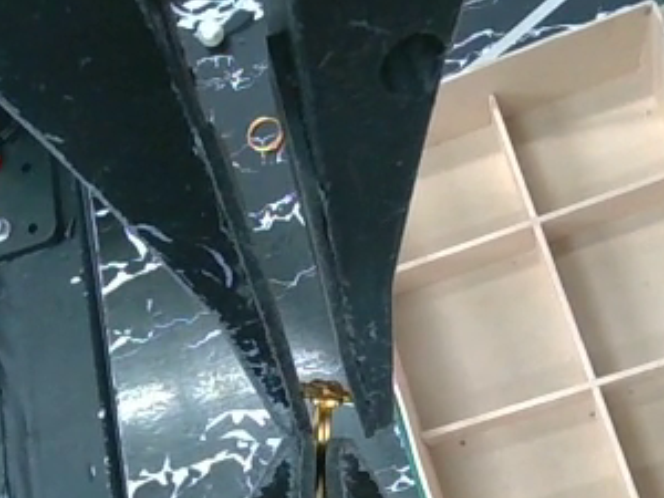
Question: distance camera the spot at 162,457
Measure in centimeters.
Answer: 44.9 centimeters.

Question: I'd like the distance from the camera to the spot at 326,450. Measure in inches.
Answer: 5.3 inches.

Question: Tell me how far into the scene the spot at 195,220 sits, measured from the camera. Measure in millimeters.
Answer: 107 millimeters.

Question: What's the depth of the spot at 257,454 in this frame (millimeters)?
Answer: 436 millimeters.

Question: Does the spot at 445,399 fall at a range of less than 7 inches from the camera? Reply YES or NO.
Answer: NO.

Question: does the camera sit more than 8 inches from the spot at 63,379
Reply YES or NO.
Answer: YES.

